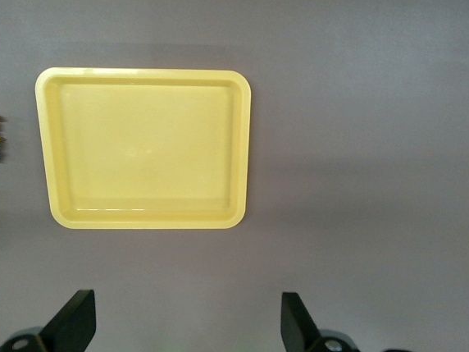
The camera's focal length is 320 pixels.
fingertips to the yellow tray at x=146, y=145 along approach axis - 390 mm
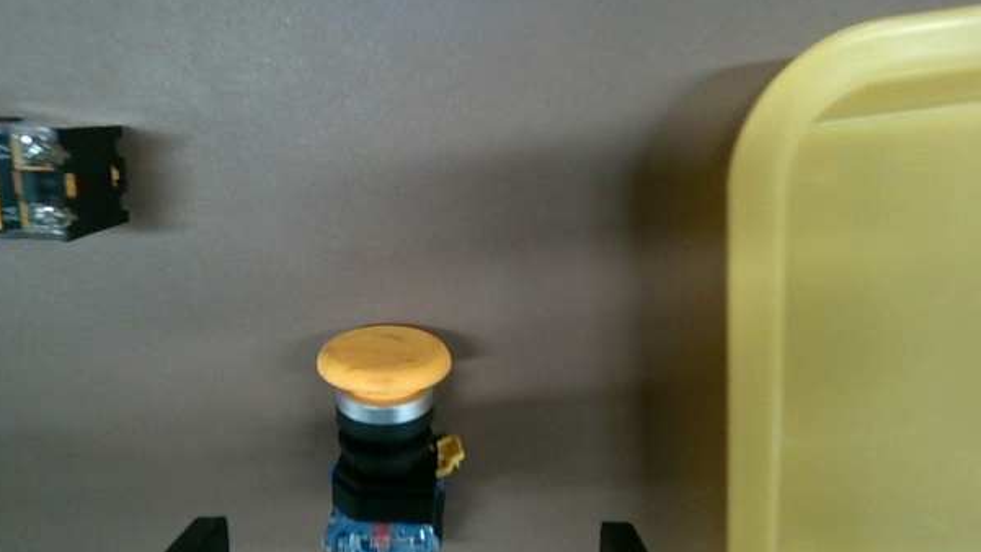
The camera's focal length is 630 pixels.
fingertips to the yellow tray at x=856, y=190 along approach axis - 32 mm
